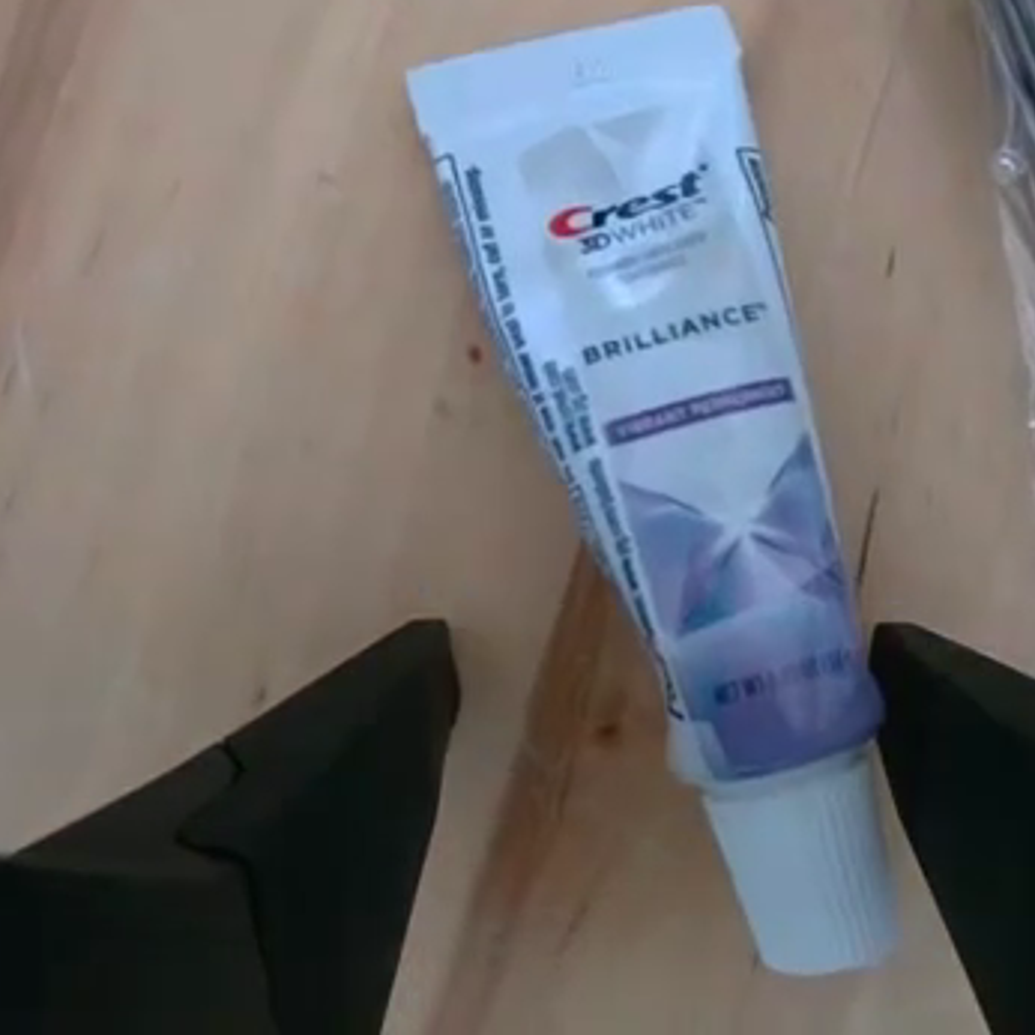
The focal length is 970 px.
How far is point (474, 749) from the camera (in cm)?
11.1
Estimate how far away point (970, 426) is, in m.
0.112
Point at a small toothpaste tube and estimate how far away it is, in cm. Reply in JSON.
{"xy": [674, 527], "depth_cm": 9.4}
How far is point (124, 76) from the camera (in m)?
0.108
